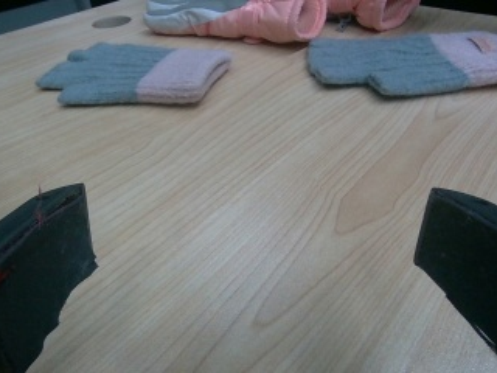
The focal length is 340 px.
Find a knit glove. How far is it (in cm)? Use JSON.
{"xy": [121, 73], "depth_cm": 28.2}
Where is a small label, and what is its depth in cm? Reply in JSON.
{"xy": [482, 42], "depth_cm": 26.5}
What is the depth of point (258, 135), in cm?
21.9
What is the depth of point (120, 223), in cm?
17.0
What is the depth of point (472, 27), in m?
0.342
